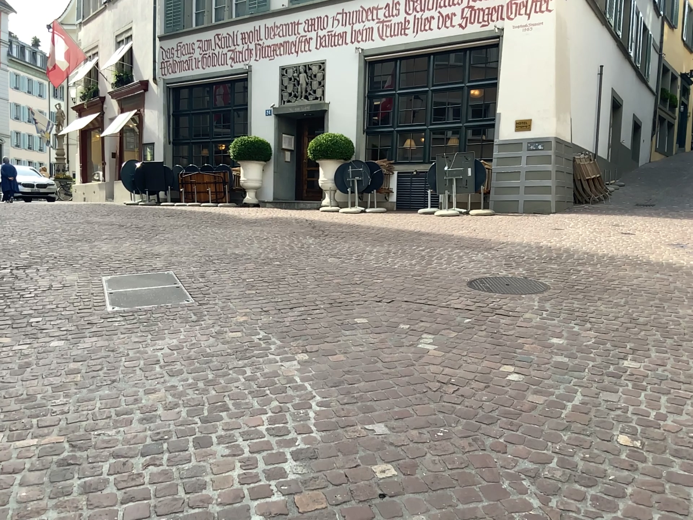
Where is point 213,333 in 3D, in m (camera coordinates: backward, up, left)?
(-4.02, -0.51, 0.88)

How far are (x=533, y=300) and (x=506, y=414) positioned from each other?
2.21m

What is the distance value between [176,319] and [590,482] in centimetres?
310

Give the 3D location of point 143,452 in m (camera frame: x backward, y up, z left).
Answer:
(-2.43, -0.81, 0.83)

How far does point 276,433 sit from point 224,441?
23 centimetres

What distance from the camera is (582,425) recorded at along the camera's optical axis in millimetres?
2672

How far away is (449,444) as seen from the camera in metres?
2.52

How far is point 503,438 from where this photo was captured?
2562mm

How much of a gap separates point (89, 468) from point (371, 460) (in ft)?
3.70

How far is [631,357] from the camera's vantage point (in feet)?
11.4

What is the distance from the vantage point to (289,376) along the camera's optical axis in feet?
10.6

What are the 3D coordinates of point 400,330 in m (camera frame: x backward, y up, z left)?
(-4.08, -0.50, -0.42)

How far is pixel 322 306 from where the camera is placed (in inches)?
188

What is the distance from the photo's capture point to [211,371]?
3.31 meters

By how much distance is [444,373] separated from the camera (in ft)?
10.8

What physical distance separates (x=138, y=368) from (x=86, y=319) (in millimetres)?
1246

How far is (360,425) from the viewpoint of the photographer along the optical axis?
8.82 feet
